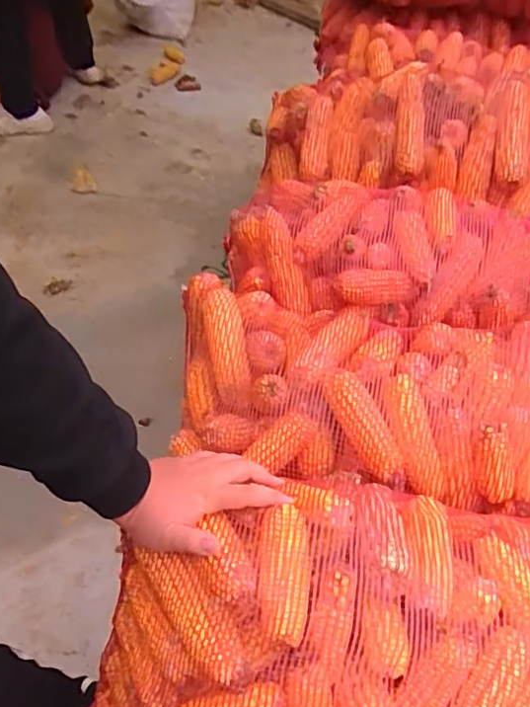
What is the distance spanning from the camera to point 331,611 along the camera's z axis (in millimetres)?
476

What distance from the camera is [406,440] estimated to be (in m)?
0.667

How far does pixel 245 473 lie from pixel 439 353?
328mm

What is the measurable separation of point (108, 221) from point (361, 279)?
4.694 ft

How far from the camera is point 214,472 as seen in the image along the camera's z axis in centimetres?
57.5

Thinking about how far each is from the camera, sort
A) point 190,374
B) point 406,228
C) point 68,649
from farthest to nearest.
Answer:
point 68,649 → point 406,228 → point 190,374

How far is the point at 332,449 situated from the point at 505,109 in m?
0.706

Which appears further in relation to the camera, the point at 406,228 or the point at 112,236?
the point at 112,236

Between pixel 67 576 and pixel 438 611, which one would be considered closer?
pixel 438 611

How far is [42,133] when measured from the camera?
7.545 ft

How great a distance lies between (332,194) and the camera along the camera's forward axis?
91.9cm

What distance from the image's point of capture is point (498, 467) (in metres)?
0.638

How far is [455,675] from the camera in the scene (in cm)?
45.4

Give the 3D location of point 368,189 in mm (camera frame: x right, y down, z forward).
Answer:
(174, -261, 998)

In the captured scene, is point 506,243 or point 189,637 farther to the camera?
point 506,243

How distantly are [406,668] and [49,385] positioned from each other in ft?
1.278

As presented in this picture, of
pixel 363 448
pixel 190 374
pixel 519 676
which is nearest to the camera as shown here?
pixel 519 676

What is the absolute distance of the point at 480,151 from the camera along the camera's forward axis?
1009 mm

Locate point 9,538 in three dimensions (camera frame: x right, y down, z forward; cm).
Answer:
(-63.0, 46.0, 135.2)

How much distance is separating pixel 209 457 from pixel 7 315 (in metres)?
0.273

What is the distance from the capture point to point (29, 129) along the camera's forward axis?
90.02 inches

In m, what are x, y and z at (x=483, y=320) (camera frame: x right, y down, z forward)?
(0.323, -0.043, 0.843)

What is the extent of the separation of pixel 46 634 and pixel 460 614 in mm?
1080
